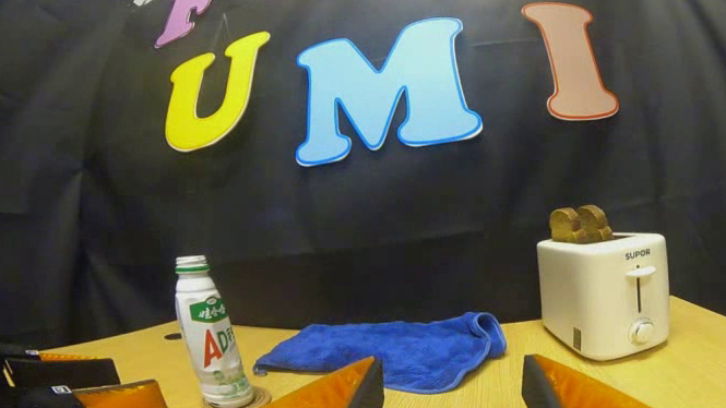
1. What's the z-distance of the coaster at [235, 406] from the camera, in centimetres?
about 31.8 centimetres
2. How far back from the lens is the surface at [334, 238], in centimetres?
about 66.4 centimetres
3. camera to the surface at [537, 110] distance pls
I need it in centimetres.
about 59.0 centimetres
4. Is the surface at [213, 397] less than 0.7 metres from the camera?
yes
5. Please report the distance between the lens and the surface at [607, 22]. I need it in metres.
about 0.563 metres
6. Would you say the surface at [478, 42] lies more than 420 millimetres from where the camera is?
yes
